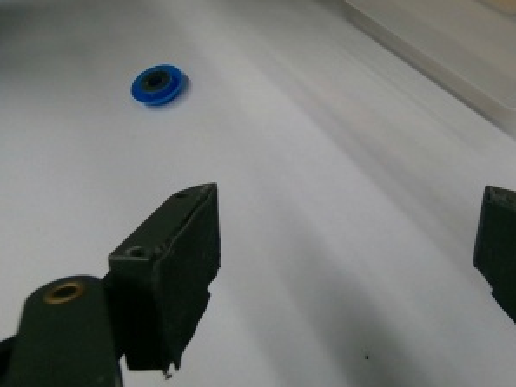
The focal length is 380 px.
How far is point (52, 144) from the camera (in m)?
0.208
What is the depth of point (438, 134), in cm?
17.9
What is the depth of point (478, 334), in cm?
13.3
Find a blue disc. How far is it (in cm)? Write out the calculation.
Position in the image: (158, 84)
Opposite edges: (142, 101), (175, 68)
Apparent size = √((175 - 142)² + (101 - 68)²) = 47 px
Physical size ≈ 2.7 cm
Distance = focal length · physical size / apparent size = 380 · 2.7 / 47 = 21.8 cm
